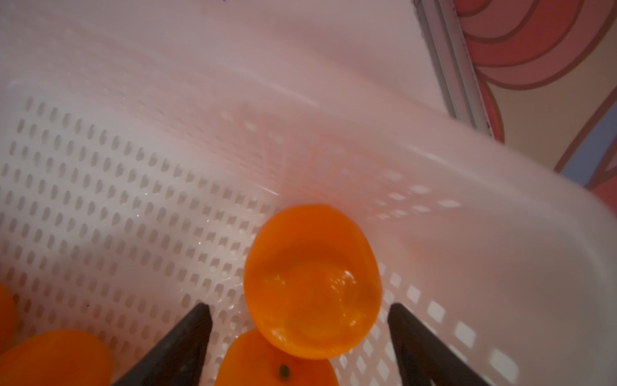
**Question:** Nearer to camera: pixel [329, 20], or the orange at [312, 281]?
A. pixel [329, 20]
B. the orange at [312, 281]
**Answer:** B

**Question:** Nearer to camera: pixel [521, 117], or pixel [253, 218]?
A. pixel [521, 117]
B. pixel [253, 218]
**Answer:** B

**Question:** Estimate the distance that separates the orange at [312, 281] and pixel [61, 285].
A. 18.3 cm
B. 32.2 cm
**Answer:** A

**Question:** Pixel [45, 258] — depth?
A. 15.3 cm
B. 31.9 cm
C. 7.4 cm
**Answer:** A

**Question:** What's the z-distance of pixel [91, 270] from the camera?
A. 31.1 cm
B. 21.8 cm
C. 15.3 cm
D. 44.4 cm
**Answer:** C

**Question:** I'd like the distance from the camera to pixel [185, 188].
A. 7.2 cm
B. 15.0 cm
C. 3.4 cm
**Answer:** B

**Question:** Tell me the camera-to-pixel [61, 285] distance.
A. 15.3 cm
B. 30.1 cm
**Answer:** A

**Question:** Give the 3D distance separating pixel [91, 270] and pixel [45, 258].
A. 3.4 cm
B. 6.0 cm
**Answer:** A

